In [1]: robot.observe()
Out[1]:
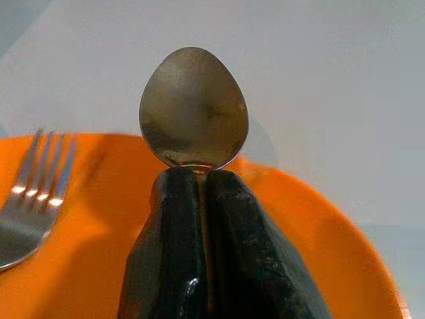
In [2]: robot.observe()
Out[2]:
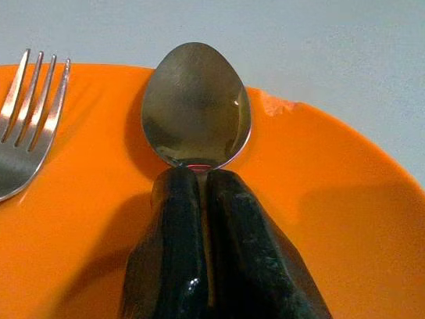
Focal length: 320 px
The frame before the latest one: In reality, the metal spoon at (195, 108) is 5 centimeters wide.
